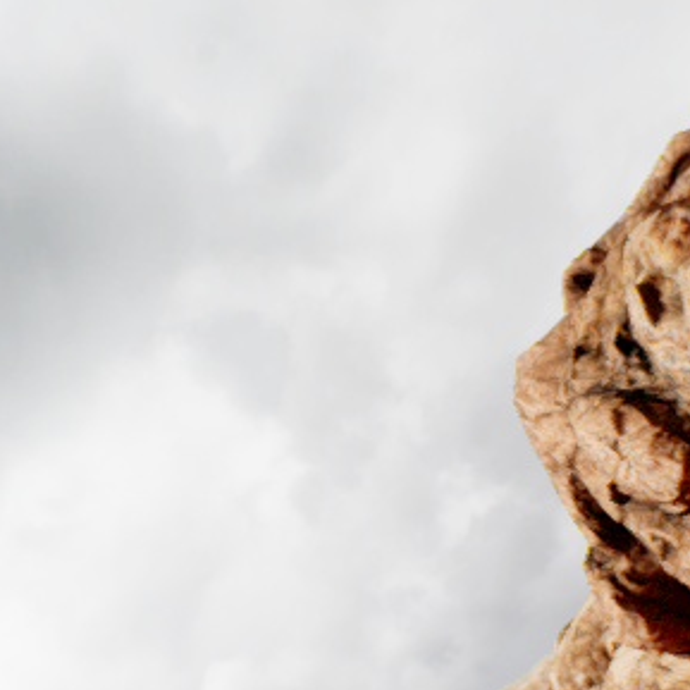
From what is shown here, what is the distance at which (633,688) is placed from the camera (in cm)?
6453

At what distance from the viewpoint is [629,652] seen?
67924 millimetres

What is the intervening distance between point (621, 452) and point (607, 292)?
292 inches

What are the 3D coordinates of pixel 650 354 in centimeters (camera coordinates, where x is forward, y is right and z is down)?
(2066, 766, 48)

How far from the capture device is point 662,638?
2447 cm

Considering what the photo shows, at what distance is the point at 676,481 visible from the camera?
61.7 feet

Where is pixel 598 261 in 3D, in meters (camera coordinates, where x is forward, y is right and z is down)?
(29.45, 8.99, -2.61)

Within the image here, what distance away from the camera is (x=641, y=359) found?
21667 mm

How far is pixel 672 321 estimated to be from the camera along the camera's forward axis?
66.4ft

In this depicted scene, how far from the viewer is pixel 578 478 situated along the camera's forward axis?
2554 centimetres

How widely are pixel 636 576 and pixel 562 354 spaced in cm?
743

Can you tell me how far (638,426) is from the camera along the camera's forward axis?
65.0ft

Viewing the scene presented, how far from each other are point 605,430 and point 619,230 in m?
11.6

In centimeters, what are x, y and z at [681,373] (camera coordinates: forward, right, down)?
(1950, 793, 91)

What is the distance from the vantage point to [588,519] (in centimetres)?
2564
